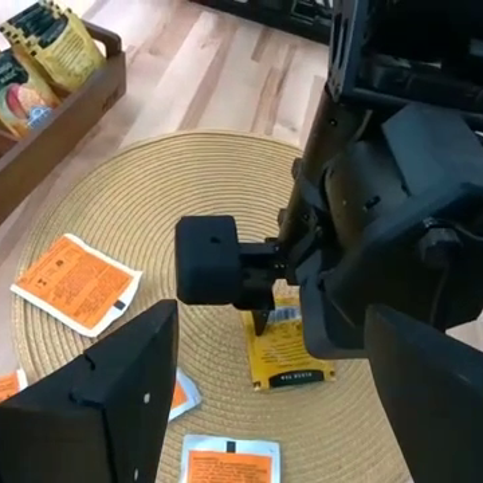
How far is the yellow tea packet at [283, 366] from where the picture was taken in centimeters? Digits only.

33.0

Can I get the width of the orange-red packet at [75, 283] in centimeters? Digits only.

8.0

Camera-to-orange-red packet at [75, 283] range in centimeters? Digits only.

33.6

